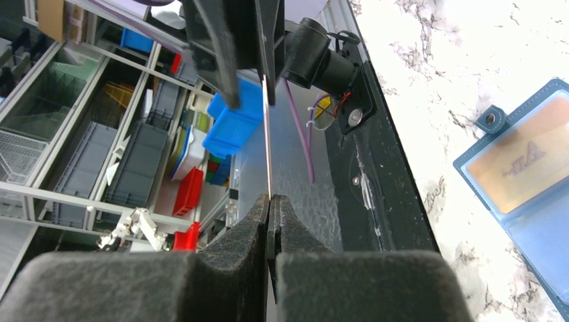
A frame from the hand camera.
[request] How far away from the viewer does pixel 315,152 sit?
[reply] 0.526 m
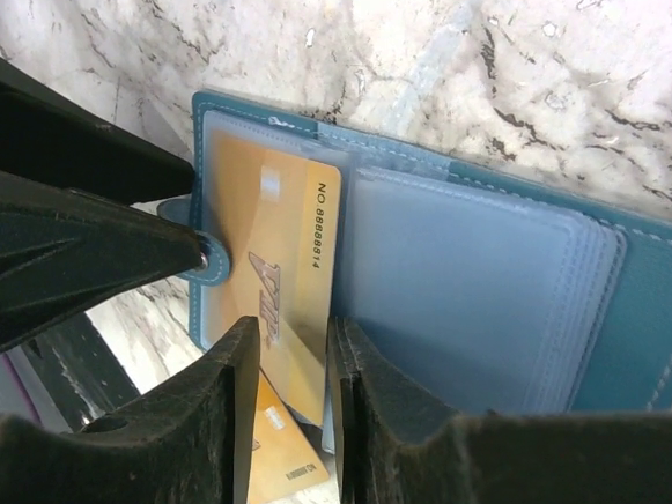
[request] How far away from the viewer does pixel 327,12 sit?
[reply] 0.135 m
